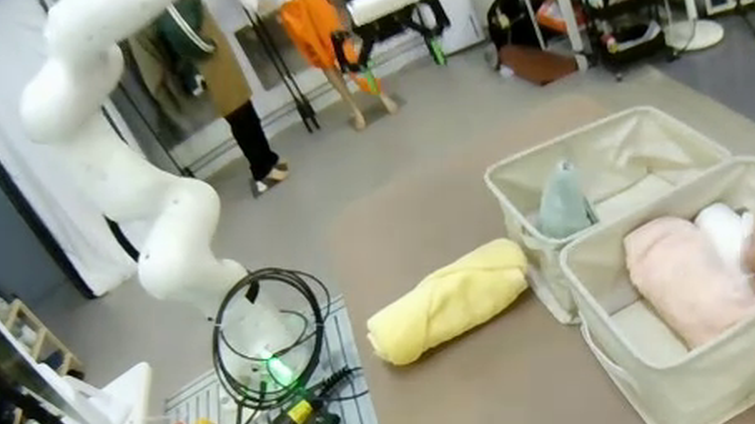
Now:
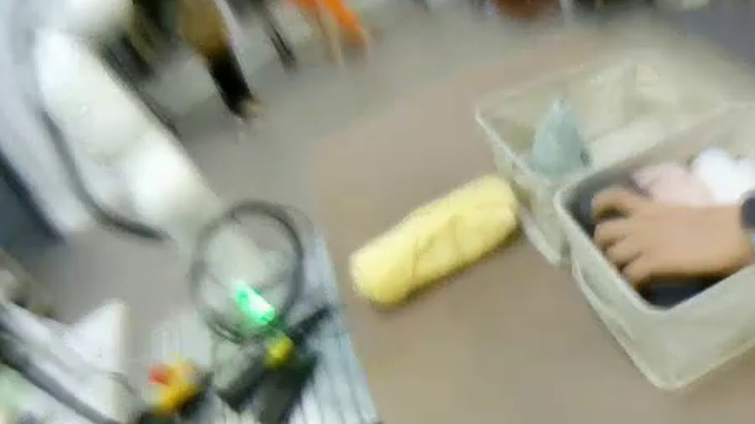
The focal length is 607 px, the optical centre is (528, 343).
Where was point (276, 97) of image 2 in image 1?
[301, 162]
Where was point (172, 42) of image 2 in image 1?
[198, 105]
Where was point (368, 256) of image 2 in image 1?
[383, 318]
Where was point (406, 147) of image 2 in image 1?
[421, 213]
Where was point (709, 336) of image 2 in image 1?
[713, 391]
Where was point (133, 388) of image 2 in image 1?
out of view
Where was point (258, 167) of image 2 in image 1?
[283, 232]
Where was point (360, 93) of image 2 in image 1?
[382, 159]
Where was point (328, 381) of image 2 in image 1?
out of view
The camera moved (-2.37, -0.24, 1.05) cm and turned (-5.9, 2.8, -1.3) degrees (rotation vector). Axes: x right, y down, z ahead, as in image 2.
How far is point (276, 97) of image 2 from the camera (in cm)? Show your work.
Same point in image 1: (301, 162)
Lens distortion: too large to triangulate
Depth by eye ≈ 332.0 cm
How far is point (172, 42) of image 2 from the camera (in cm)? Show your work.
Same point in image 1: (198, 105)
Lens distortion: too large to triangulate
Depth by eye ≈ 307.9 cm
